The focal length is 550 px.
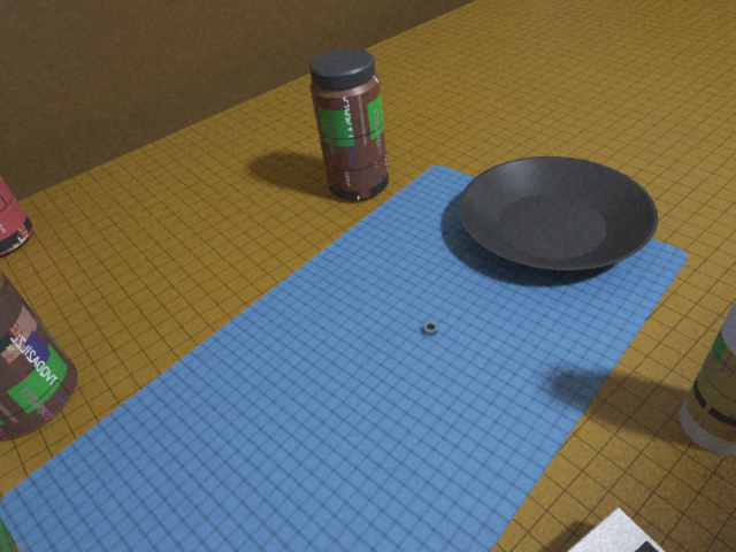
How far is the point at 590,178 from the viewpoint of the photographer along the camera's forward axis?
0.509m

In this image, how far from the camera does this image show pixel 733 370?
284 millimetres

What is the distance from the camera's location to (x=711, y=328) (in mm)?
390

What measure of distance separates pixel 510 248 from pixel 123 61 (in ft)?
1.790

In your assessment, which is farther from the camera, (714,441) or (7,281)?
(7,281)

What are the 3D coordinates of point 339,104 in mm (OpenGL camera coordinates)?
(-25, 150, -476)

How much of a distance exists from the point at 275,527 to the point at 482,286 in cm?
23.7

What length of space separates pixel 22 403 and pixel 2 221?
246 mm

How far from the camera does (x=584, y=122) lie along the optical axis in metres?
0.616

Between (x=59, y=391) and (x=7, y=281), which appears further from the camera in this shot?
(x=59, y=391)

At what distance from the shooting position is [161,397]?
1.305 ft

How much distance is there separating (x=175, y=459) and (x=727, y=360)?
1.089 feet

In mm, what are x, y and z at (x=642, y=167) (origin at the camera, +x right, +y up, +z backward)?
(272, 108, -542)

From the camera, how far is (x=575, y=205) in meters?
0.502

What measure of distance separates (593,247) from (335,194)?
0.817ft

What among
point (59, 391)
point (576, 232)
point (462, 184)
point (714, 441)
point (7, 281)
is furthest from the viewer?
point (462, 184)

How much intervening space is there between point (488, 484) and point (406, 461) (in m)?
0.051

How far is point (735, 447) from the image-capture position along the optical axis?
315 mm

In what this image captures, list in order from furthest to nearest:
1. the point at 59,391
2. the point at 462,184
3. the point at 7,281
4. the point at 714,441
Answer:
the point at 462,184 > the point at 59,391 > the point at 7,281 > the point at 714,441

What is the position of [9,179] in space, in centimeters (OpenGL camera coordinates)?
(-43.8, 11.7, -66.8)

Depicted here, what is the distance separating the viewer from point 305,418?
37.2cm

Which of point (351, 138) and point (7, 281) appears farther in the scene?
point (351, 138)

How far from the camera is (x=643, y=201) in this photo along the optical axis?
467 millimetres
